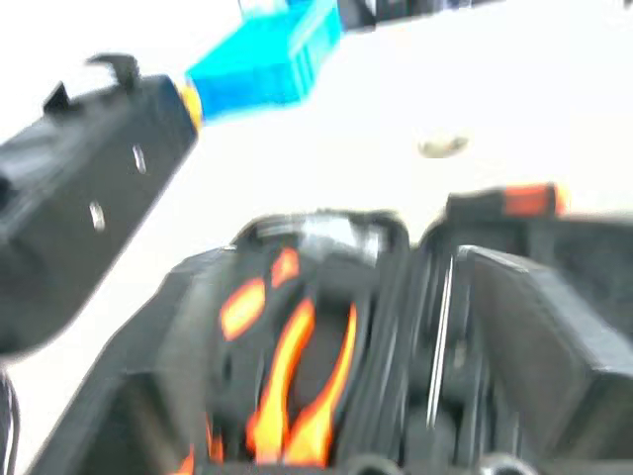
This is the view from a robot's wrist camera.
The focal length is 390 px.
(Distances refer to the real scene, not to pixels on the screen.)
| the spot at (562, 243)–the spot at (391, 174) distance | 7.2 inches. |
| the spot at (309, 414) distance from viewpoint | 7.7 inches. |
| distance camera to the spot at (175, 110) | 18.4 inches. |
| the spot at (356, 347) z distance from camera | 8.4 inches. |
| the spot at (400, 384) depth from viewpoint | 7.8 inches. |
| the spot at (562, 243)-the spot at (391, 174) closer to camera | The spot at (562, 243). |
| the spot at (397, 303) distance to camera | 9.1 inches. |
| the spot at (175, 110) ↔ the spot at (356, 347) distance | 15.1 inches. |
